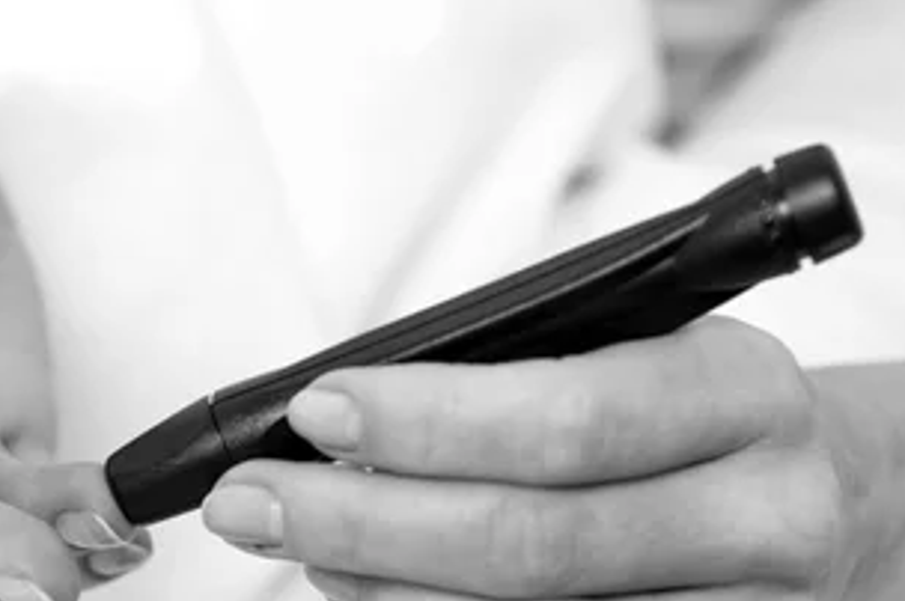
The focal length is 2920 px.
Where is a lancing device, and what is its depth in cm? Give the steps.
Location: (519, 319)
Edge pixels: (108, 480), (846, 194)
Size in pixels = √((846 - 108)² + (480 - 194)²) = 791 px
Physical size ≈ 11.0 cm
Distance = focal length × physical size / size in pixels = 2920 × 11.0 / 791 = 40.6 cm
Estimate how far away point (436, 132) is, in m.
0.534
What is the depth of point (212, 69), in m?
0.536
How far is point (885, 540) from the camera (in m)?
0.483
